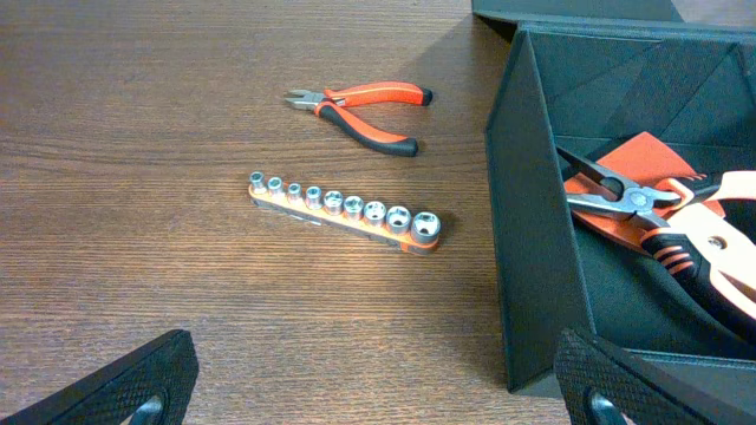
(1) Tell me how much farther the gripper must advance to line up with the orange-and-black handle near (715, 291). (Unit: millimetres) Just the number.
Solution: 89
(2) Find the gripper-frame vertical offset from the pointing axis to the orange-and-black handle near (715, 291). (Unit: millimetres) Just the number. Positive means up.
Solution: -51
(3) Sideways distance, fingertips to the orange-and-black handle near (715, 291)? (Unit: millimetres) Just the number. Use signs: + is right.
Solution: 175
